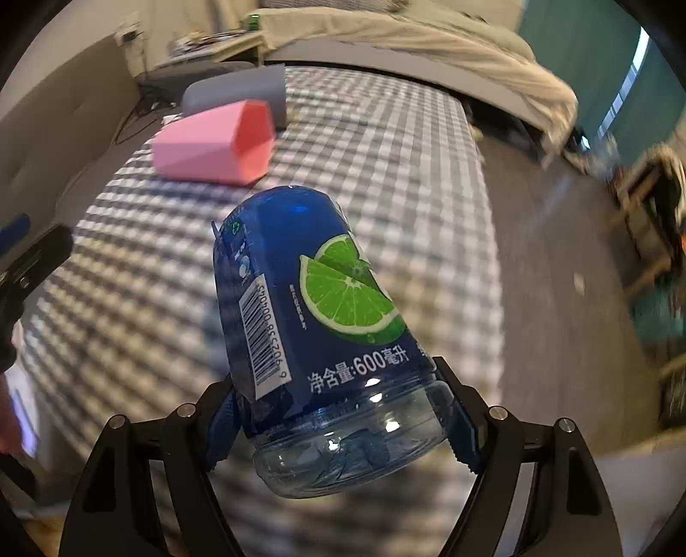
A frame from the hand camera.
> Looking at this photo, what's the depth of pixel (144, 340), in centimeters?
That's 13.0 cm.
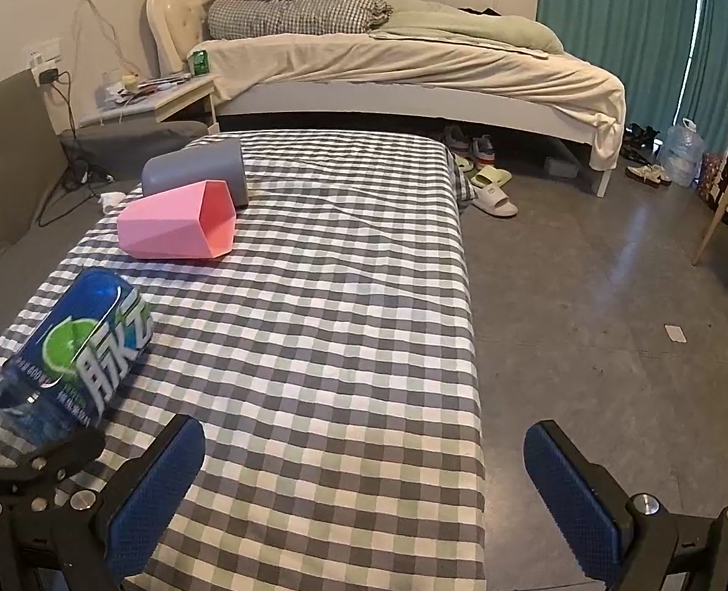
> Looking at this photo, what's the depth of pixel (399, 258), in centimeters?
That's 30.9 cm.
